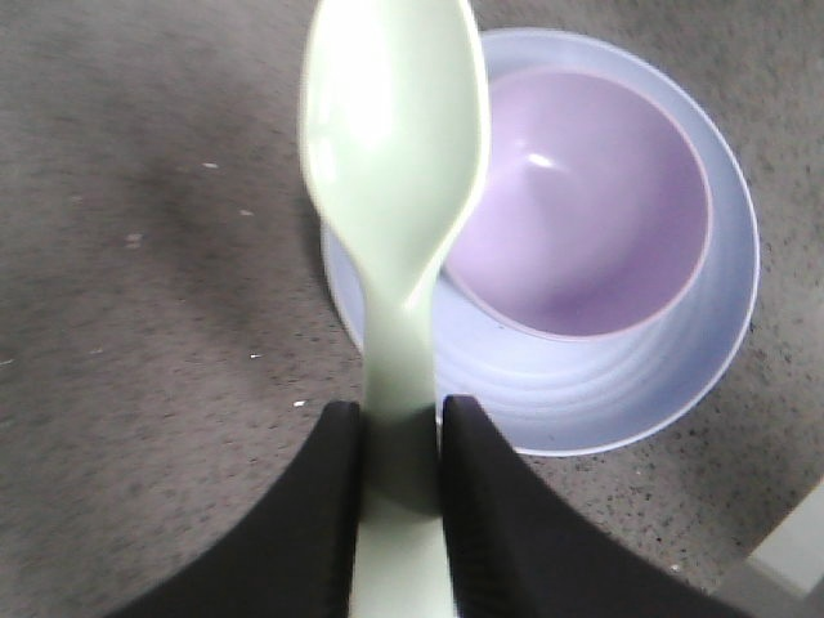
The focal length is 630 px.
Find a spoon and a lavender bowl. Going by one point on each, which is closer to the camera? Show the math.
Spoon: pixel (393, 138), depth ≈ 13.1 cm
Lavender bowl: pixel (585, 238), depth ≈ 33.3 cm
Comparison: 13.1 < 33.3
Closer to the camera: spoon
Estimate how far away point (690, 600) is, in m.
0.059
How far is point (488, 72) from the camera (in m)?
0.337
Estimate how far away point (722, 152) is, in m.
0.343
